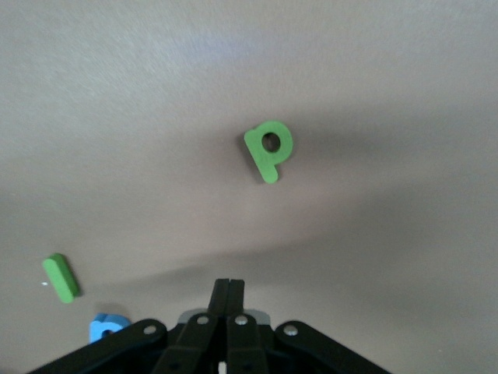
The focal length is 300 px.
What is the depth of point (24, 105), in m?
0.166
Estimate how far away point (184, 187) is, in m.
0.180
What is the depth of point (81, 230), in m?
0.186
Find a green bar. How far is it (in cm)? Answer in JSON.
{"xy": [63, 280], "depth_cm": 18.6}
